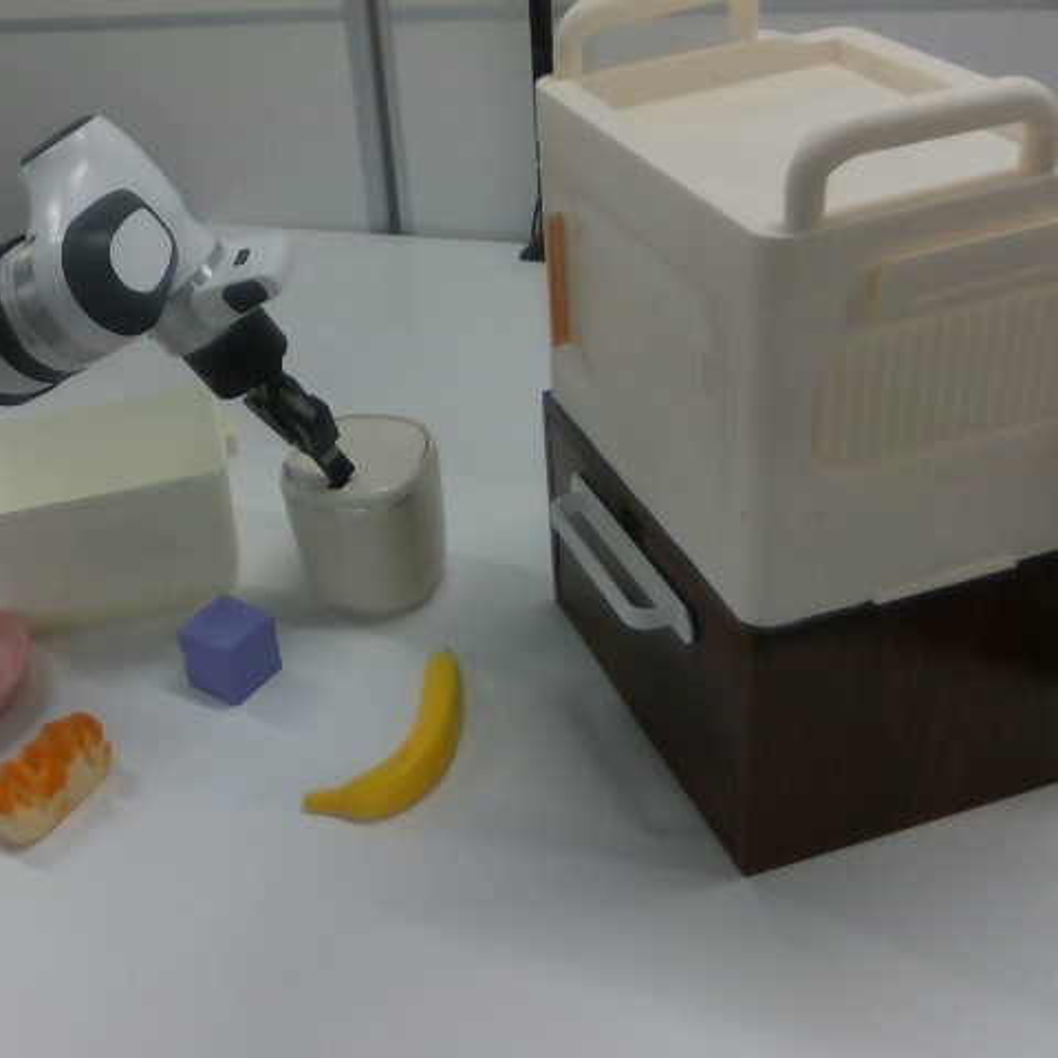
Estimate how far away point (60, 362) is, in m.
0.94
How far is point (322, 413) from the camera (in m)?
1.04
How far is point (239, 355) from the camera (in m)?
1.03
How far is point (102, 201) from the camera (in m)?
0.92
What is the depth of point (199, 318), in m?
1.00
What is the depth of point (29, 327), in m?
0.91
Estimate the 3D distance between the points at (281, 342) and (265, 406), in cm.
5.3
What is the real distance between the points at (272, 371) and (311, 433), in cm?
5.7
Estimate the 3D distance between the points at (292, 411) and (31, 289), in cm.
24.1
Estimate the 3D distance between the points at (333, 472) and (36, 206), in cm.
33.4
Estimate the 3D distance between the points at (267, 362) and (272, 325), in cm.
3.2
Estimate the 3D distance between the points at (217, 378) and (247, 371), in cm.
2.5
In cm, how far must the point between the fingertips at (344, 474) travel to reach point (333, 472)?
1.6
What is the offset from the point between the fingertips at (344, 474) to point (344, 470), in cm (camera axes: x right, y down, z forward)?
0.0, -0.3, -1.6
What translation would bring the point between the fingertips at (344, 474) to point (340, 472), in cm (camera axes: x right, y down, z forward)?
-0.4, -0.1, -1.8
